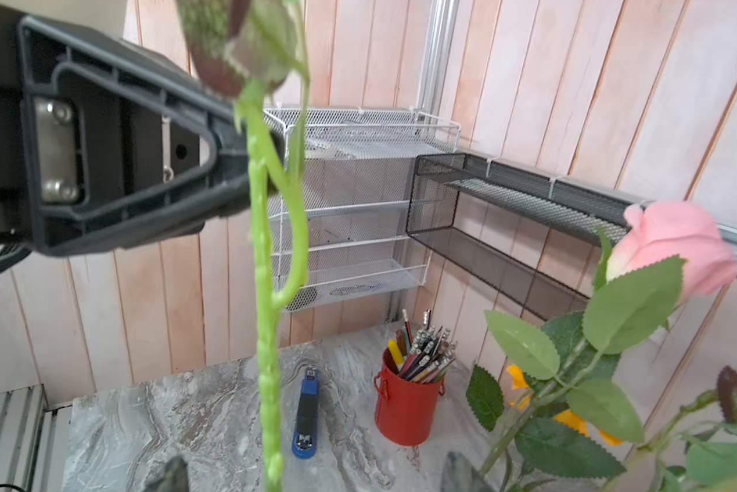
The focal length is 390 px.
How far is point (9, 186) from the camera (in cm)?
11.4
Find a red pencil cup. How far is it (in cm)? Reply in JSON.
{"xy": [405, 406], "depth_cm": 58.9}
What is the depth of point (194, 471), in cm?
55.0
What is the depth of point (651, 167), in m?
0.492
